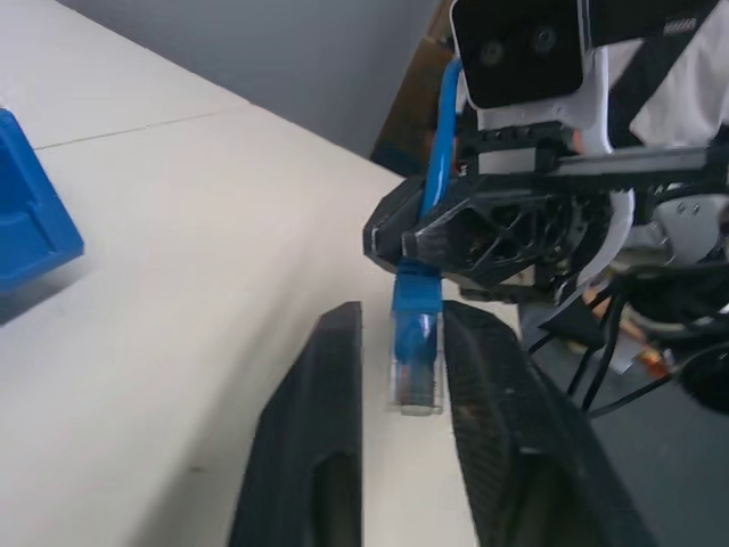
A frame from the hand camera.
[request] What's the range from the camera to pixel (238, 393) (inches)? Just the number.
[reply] 8.4
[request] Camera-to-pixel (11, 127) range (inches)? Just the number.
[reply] 7.2
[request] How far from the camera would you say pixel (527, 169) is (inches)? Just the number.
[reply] 5.7
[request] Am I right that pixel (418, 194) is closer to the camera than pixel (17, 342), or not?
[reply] yes
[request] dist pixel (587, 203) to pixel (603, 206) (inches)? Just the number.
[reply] 0.3
